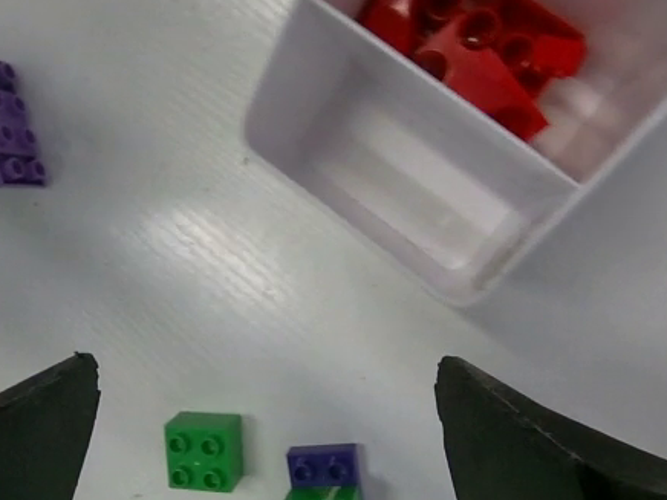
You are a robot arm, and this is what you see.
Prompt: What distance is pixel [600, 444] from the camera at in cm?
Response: 9.1

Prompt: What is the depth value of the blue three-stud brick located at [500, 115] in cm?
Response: No blue three-stud brick in this image.

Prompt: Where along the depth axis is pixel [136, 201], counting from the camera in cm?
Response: 28.1

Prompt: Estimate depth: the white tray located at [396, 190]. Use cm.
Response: 25.6

